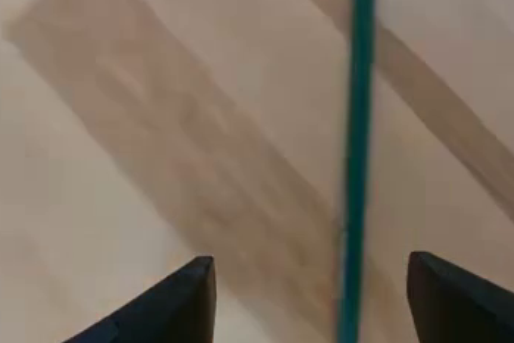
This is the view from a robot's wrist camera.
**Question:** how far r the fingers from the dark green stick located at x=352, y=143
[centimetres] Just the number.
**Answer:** 7.1

